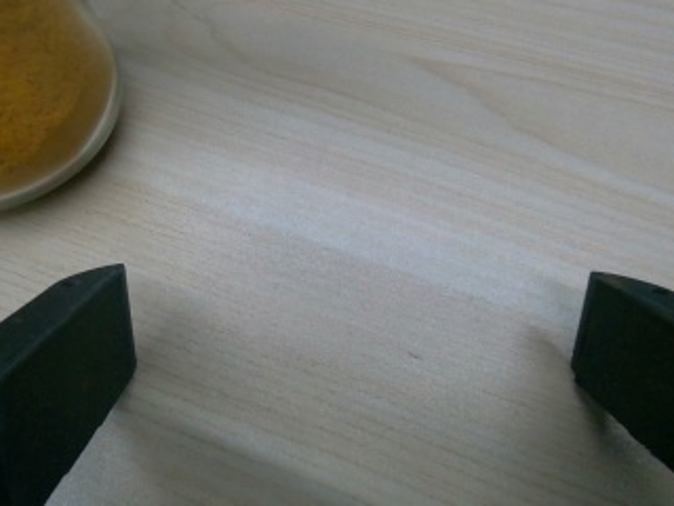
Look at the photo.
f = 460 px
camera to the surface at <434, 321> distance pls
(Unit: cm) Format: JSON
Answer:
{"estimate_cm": 12.0}
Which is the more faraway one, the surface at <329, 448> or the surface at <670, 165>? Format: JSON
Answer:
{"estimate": "surface at <670, 165>"}
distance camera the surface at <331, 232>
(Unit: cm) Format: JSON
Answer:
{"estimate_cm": 13.0}
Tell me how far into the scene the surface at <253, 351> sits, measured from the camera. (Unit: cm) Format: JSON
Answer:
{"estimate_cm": 11.3}
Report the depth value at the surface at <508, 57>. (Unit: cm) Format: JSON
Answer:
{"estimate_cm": 16.6}
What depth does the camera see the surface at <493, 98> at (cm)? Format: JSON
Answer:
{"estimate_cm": 15.7}
